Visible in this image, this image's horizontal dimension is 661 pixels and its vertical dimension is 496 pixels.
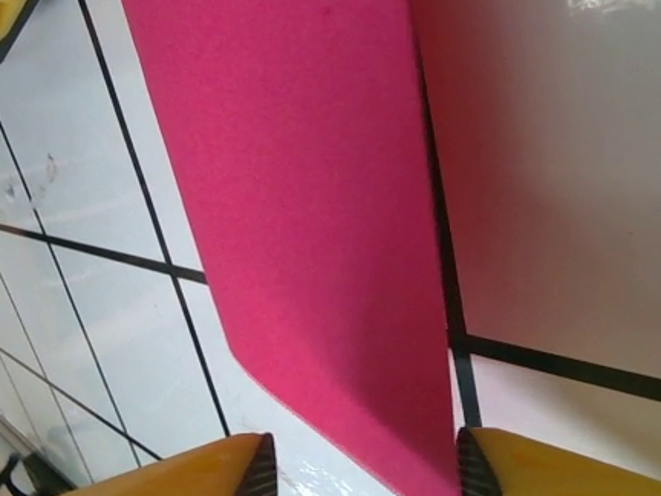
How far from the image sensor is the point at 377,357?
0.11 m

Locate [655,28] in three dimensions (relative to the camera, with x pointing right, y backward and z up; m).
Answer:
(0.037, -0.066, 0.025)

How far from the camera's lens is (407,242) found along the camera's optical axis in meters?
0.10

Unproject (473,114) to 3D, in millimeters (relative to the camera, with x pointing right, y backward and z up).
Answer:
(21, -87, 19)

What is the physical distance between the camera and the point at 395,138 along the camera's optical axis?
9.0 cm

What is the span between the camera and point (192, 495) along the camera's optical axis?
0.235 feet

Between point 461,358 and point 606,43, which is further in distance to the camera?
point 461,358

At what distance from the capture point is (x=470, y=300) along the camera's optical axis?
102 mm

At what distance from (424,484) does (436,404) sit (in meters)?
0.02

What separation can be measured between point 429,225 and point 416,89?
2.1 centimetres

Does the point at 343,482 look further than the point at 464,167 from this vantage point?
Yes

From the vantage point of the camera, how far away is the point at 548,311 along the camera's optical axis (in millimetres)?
92

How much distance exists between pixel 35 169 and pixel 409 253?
0.18 metres

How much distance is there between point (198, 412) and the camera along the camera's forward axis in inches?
8.29

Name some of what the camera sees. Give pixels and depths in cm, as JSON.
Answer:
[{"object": "paper", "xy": [279, 124], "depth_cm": 10.7}]

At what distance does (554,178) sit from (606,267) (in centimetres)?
1.4

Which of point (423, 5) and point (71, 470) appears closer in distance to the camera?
point (423, 5)

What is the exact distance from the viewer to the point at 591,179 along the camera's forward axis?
7.8 centimetres
